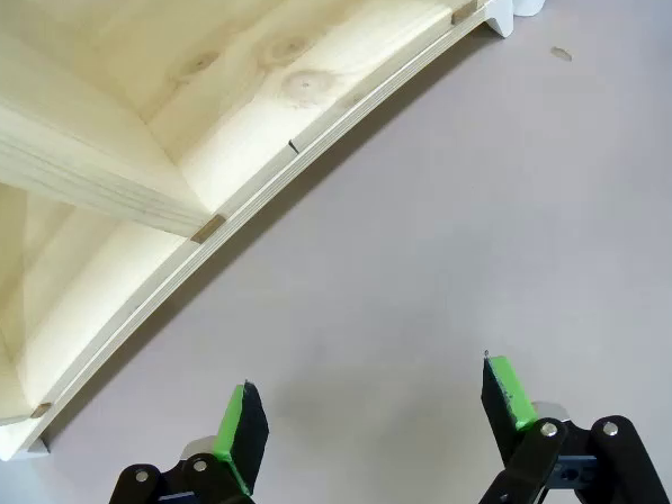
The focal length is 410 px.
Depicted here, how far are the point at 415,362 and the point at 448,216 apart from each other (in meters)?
0.090

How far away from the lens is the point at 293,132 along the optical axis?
0.635ft

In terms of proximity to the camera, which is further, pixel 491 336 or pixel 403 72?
pixel 491 336

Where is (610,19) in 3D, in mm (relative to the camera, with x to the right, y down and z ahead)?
(216, -183, 230)

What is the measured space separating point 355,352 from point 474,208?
4.46 inches

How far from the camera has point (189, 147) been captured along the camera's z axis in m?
0.204

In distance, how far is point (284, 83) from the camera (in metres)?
0.197

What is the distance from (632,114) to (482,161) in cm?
12.5

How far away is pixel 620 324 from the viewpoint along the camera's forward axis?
0.686 feet

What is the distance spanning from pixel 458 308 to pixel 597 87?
0.186 m

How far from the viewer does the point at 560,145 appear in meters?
0.230

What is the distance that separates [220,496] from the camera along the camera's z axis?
0.250ft

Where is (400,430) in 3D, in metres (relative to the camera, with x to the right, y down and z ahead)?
(0.039, 0.108, 0.230)

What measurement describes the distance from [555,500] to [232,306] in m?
0.252

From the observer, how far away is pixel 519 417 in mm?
92

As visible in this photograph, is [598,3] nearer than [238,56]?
No

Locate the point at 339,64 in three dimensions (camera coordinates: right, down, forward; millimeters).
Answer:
(2, -95, 192)

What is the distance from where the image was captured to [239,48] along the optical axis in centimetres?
20.6

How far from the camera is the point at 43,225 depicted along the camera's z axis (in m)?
0.227

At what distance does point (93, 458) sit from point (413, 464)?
0.263 metres

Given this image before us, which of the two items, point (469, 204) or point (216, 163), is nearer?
point (216, 163)
